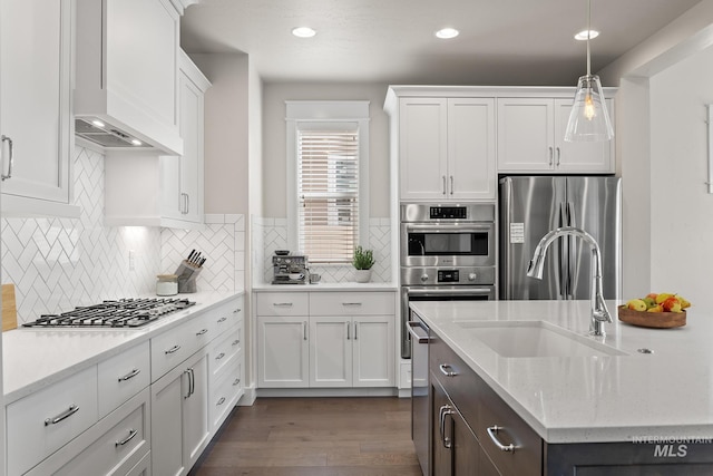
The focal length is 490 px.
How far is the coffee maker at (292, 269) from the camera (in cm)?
421.9
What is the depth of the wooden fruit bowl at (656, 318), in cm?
188.8
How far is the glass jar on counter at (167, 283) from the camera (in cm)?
342.0
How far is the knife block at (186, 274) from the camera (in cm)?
359.8
